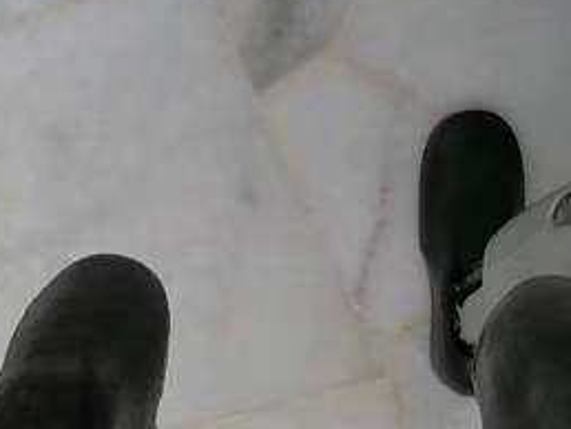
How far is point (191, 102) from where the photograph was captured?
63.0cm

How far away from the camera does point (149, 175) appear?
0.637 metres

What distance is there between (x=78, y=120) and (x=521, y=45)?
0.309 metres

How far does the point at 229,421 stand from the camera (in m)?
0.651

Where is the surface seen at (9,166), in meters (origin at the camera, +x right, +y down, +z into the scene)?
(-0.197, -0.033, 0.639)

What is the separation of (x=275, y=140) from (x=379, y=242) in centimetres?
10.2

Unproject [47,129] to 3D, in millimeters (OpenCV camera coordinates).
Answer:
(-168, -60, 636)

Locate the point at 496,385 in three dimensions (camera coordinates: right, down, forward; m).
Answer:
(0.023, 0.019, 0.096)

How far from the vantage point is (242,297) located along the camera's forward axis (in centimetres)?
64.2

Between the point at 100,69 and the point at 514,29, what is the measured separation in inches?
11.18

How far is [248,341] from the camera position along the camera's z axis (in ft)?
2.116

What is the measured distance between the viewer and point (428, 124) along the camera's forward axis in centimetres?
62.7

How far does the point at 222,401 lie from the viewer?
0.650m

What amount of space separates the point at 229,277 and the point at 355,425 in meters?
0.142

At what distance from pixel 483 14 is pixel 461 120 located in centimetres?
7.2

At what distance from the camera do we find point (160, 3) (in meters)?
0.624

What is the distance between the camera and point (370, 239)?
63.5cm

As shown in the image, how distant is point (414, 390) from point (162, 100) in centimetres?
27.3
